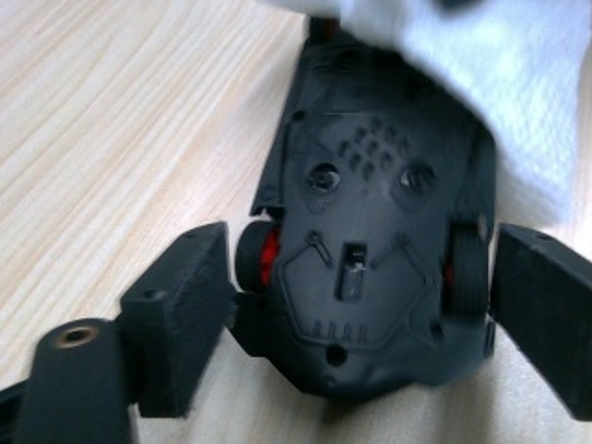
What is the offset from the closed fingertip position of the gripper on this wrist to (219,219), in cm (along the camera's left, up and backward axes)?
(4.6, 0.9, -3.8)

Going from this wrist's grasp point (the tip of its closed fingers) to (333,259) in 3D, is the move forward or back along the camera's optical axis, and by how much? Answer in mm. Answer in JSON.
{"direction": "back", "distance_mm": 24}

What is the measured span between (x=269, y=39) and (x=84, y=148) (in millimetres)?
102

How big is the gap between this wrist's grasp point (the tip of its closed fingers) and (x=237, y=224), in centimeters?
5.3

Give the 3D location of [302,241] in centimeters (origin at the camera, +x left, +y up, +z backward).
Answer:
(-0.2, -0.4, -9.3)

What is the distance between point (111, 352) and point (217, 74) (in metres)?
0.163

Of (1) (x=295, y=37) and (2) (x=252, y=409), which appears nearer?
(2) (x=252, y=409)

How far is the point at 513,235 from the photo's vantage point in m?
0.080

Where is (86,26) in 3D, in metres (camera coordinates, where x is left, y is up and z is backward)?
(0.119, 0.111, -0.236)

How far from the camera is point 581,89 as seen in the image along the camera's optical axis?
156 mm

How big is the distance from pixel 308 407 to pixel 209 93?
142mm

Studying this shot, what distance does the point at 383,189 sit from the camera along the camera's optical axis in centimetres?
9.2

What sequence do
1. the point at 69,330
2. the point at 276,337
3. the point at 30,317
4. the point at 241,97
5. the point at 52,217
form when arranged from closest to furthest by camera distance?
1. the point at 69,330
2. the point at 276,337
3. the point at 30,317
4. the point at 52,217
5. the point at 241,97

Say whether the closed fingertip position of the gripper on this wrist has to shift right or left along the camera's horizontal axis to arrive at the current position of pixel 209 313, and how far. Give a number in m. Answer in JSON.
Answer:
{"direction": "left", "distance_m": 0.035}

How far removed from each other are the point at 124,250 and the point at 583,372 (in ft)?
0.462

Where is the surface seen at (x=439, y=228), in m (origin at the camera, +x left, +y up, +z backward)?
(-0.032, -0.001, -0.086)

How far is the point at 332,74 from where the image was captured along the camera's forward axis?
11.1 centimetres

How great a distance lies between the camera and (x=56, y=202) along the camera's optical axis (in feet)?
0.552

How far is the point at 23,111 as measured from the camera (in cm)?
20.3

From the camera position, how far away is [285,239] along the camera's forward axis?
0.094m

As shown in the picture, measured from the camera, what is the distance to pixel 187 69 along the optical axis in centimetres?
20.1

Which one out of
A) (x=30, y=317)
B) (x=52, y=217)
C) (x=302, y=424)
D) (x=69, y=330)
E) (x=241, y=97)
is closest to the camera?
(x=69, y=330)

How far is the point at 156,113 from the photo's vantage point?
187 mm

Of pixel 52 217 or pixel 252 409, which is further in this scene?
pixel 52 217

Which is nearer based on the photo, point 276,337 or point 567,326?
point 567,326

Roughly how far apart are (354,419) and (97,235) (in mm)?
113

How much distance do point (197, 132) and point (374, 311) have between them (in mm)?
126
